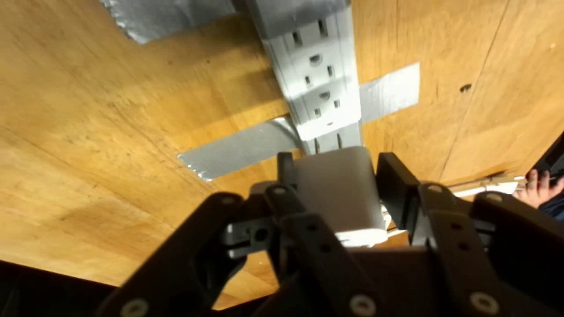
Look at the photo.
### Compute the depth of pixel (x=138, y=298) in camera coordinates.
7.5 cm

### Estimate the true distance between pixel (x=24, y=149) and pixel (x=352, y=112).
20.8 cm

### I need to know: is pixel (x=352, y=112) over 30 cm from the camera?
no

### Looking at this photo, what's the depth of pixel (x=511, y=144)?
37.5 cm

